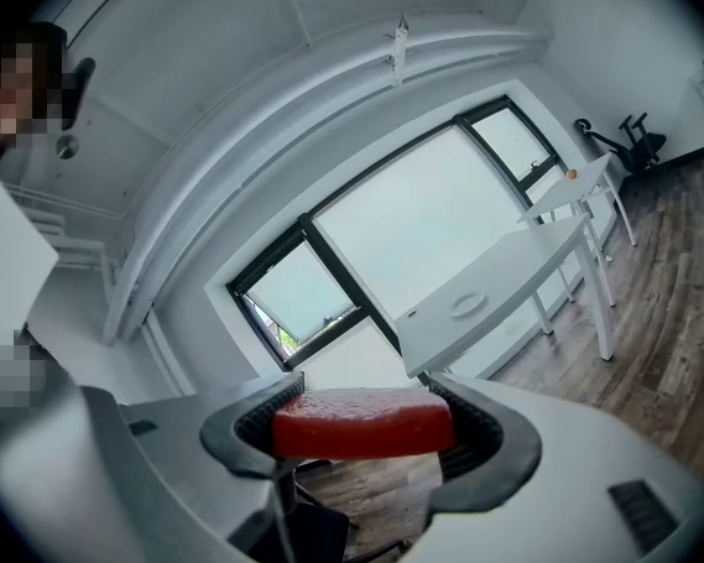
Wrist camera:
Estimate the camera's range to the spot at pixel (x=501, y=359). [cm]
103.7 cm

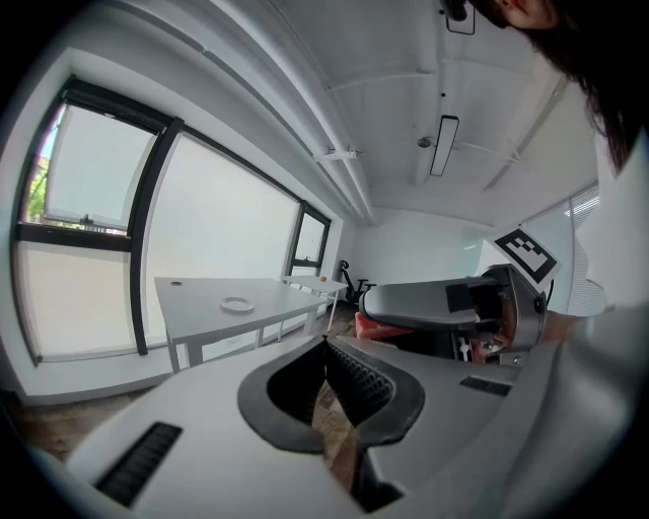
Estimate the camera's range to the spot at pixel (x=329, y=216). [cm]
256.1 cm

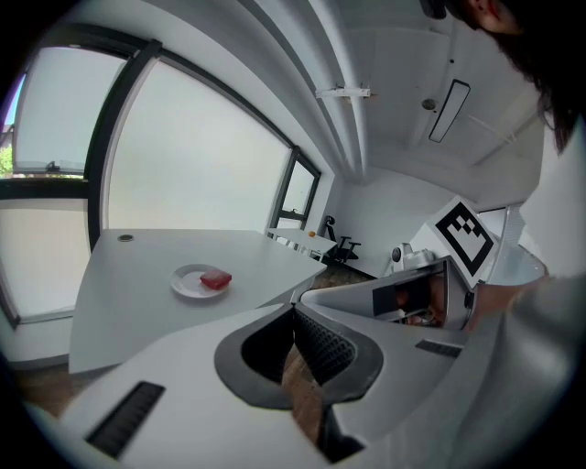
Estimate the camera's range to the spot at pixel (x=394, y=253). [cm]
14.7 cm

